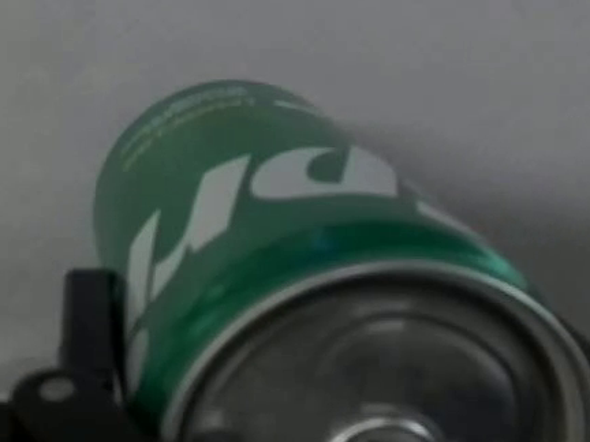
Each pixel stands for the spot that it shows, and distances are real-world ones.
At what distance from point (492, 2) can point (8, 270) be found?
14.1cm

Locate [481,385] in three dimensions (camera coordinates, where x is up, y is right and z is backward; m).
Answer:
(-0.022, 0.024, -0.140)

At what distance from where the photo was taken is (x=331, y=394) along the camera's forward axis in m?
0.135

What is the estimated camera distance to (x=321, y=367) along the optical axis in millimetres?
134

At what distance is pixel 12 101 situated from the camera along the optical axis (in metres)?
0.242

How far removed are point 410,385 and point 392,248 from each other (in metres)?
0.019

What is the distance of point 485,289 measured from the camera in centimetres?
13.3

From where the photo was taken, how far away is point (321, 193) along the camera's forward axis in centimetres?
14.6

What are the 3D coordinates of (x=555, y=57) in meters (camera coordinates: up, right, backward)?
(0.042, 0.064, -0.270)

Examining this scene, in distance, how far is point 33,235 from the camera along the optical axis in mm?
253

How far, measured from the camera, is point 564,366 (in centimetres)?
14.0

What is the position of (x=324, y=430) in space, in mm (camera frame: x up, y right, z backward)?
(-28, 3, -136)

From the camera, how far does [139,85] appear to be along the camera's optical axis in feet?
0.815

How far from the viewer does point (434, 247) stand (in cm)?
13.4
